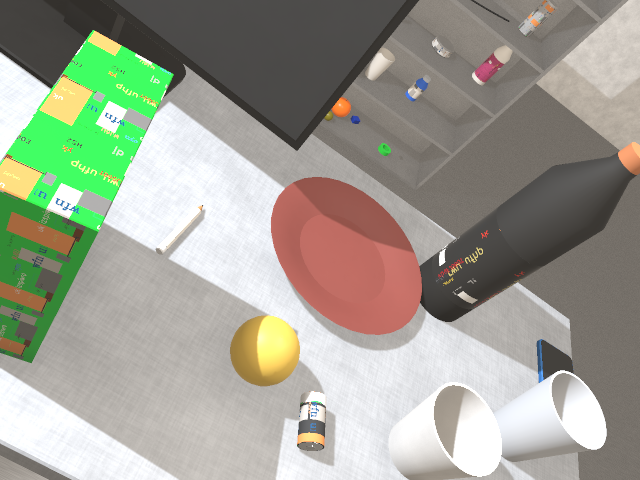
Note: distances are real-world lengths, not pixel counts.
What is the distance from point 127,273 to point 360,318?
267 millimetres

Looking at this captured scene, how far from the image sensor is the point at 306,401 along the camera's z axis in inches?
22.18

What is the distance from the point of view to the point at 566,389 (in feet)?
2.254

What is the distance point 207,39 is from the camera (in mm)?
613

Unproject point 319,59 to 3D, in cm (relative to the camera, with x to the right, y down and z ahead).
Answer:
(-0.1, -18.4, 58.7)

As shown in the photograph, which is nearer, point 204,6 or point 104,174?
point 104,174

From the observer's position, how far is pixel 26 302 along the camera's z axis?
394mm

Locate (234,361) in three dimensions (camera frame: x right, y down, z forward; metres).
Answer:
(-0.079, 0.112, 0.532)

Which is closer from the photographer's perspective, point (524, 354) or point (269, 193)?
point (269, 193)

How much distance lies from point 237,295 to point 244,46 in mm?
262

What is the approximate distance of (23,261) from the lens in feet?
1.172

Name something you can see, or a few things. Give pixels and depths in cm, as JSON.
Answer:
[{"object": "cup", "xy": [456, 432], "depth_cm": 62.2}, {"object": "pencil", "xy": [179, 230], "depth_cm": 60.3}]

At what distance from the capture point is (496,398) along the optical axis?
74.4 centimetres

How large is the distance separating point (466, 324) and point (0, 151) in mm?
595

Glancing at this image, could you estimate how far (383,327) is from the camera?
676mm

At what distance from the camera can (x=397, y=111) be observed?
7.233 ft

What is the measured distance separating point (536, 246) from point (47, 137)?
506 mm

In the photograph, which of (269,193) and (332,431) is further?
(269,193)
